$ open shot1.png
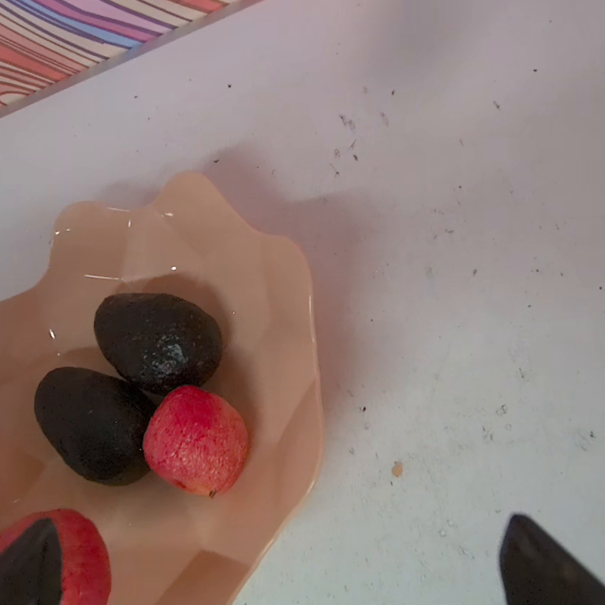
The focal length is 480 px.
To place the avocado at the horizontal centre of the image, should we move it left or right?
Right

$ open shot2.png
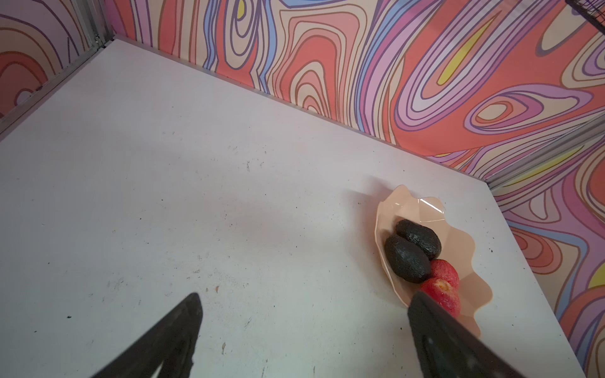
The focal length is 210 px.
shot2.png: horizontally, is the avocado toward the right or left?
Right

